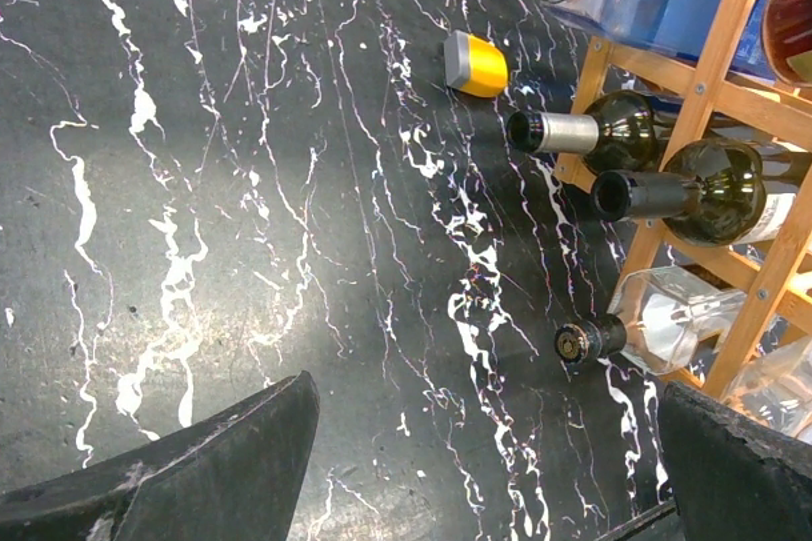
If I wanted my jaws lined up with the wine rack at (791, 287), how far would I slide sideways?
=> Right 20.6 cm
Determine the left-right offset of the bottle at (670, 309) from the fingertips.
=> Right 13.3 cm
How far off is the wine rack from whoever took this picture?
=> ~39.2 cm
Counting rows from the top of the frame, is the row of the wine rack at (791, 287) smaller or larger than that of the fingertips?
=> Smaller
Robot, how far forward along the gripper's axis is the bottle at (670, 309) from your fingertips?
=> ~19.4 cm
